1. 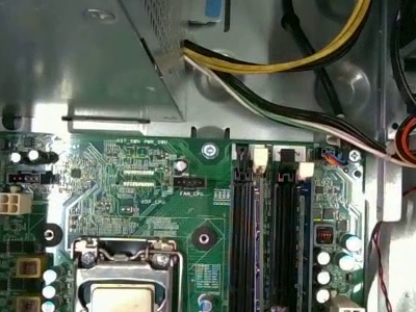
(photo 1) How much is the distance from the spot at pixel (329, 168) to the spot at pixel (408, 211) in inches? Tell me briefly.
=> It comes to 2.2 inches.
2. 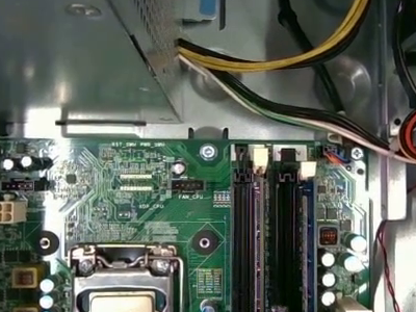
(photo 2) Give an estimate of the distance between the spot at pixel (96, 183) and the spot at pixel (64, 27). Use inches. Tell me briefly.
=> Around 5.0 inches, point to point.
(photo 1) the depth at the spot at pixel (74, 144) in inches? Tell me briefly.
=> 8.2 inches, roughly.
